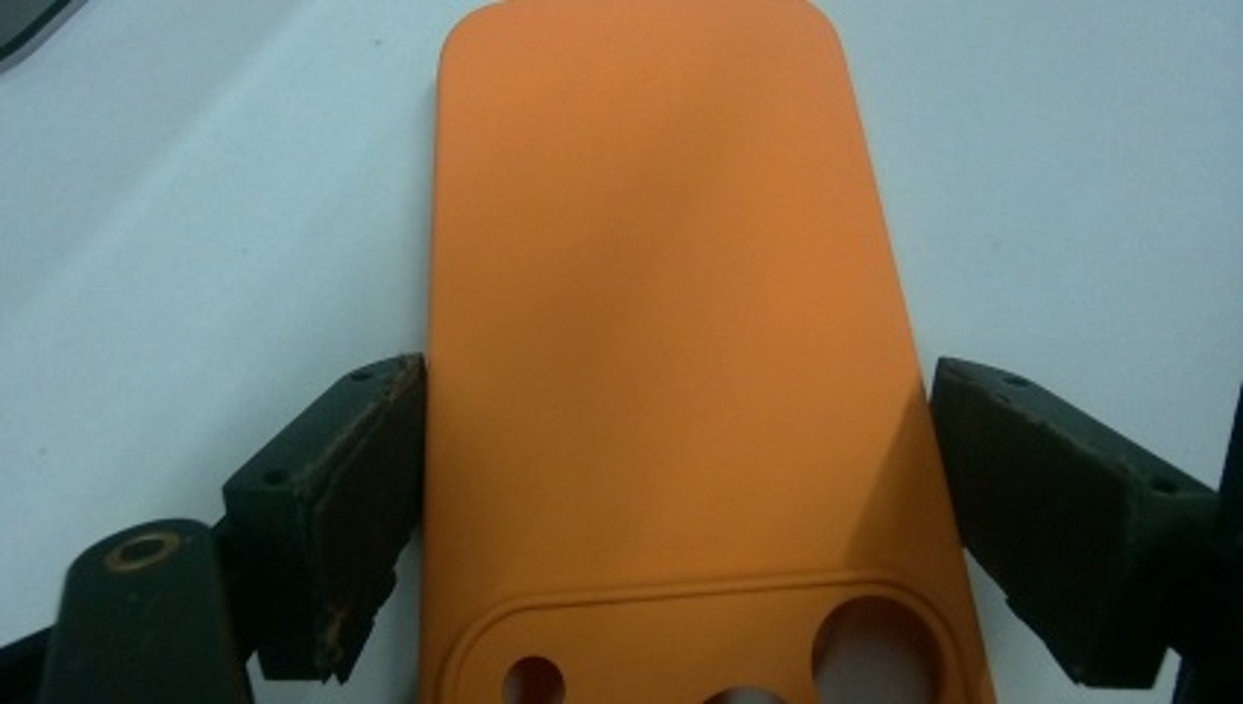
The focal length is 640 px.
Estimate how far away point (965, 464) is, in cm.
8.2
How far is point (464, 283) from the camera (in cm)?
9.0
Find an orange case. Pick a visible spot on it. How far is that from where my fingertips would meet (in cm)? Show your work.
Where the fingertips would meet: pixel (676, 394), depth ≈ 11.4 cm
Orange case: pixel (687, 494), depth ≈ 7.9 cm
Forward = object depth - fingertip depth = 7.9 - 11.4 = -3.5 cm
Right of the fingertips ≈ -0.1 cm
Down from the fingertips ≈ 1.0 cm
Straight-line distance = √(forward² + right² + down²) = √((-3.5)² + (-0.1)² + 1.0²) = 3.6 cm
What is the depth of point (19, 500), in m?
0.103
